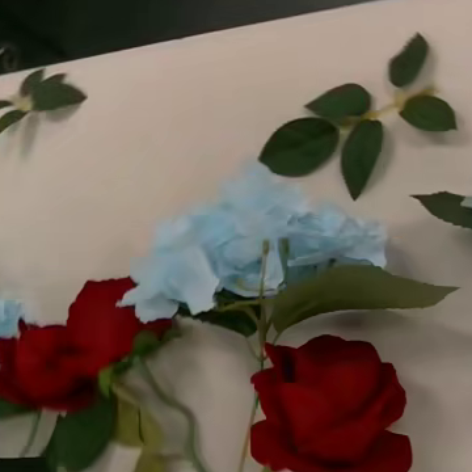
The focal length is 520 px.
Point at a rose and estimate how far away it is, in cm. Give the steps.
Position in the image: (331, 411)
Edges: (261, 409), (404, 409)
Span in pixels = 404 − 261 = 143 px
Real span ≈ 8.1 cm
Depth = focal length × real span / span in pixels = 520 × 8.1 / 143 = 29.5 cm
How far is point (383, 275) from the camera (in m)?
0.269
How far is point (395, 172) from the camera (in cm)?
35.9
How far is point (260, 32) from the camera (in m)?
0.464
